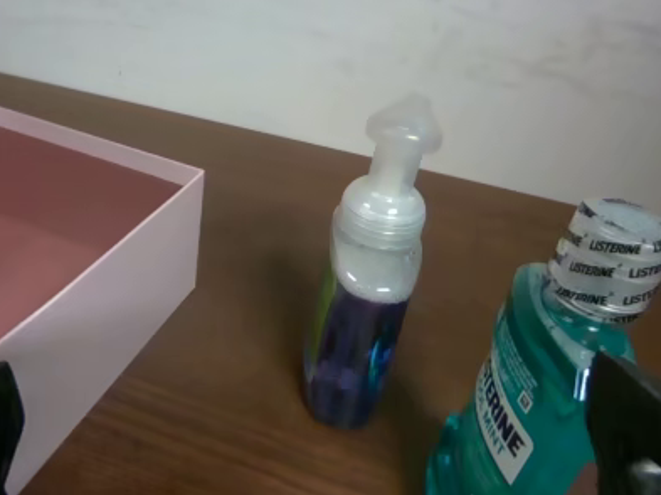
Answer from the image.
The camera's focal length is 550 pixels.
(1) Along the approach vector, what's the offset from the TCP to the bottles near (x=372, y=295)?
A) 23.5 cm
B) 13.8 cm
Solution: B)
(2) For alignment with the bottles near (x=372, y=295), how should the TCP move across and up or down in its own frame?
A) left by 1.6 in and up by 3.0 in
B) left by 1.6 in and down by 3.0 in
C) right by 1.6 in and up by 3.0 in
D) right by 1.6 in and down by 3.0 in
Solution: D)
